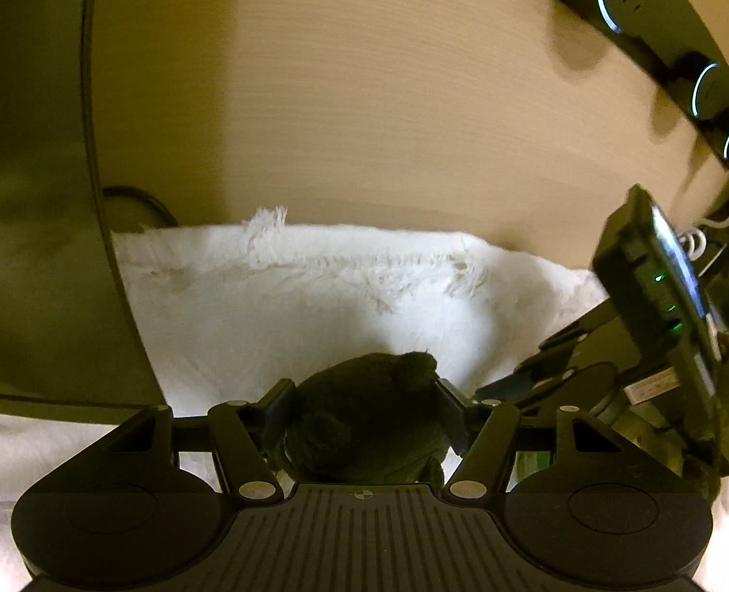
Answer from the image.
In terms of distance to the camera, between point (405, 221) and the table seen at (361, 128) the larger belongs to point (405, 221).
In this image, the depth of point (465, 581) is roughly 3.8 centimeters.
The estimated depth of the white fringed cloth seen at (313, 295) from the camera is 25.0 centimeters.
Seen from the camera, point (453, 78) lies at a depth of 21.1 centimeters.
